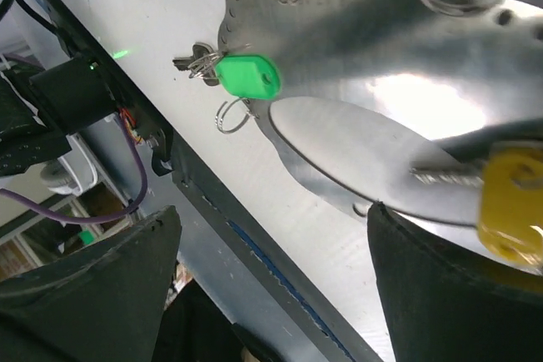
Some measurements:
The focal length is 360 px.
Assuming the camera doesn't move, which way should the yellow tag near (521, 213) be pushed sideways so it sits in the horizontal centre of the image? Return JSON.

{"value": "left"}

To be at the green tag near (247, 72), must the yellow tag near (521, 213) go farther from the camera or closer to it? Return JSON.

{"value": "farther"}

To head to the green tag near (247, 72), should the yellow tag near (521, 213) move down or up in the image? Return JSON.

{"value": "up"}

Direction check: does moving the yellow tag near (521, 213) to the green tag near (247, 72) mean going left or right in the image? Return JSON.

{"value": "left"}

